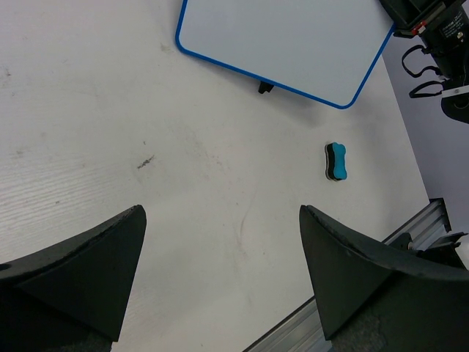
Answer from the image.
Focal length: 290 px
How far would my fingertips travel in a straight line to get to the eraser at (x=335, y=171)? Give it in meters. 0.446 meters
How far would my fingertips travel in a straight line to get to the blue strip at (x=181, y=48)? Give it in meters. 0.350 meters
